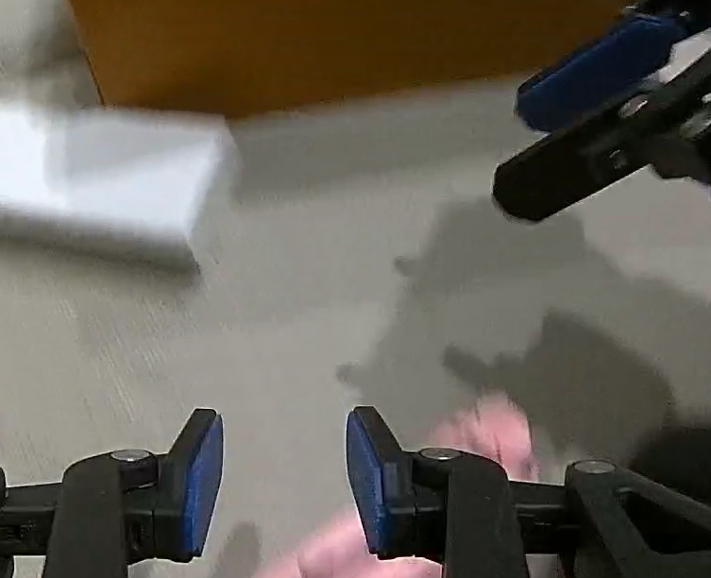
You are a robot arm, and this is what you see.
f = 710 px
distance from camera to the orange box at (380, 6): 28 centimetres.
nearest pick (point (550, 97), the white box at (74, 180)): Point (550, 97).
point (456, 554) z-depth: 8 centimetres.
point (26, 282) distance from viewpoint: 29 centimetres.
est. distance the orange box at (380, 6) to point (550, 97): 11 centimetres.
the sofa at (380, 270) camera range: 29 centimetres.
